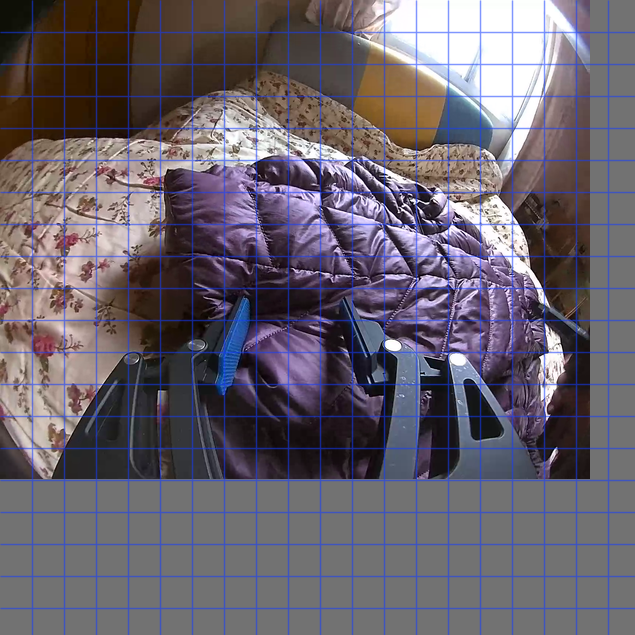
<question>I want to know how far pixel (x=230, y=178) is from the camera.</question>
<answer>6.3 inches</answer>
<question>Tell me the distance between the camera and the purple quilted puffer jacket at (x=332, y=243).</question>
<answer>5.8 inches</answer>
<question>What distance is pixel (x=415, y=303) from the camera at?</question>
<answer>5.3 inches</answer>
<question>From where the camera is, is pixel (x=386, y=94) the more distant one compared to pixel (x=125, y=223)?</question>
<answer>yes</answer>
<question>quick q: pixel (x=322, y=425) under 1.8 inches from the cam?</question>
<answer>no</answer>
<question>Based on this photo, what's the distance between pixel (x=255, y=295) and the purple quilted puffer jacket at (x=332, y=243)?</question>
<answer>2.4 inches</answer>
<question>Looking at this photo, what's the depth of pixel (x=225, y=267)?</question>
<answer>4.5 inches</answer>
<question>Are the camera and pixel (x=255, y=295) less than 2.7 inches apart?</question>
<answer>no</answer>
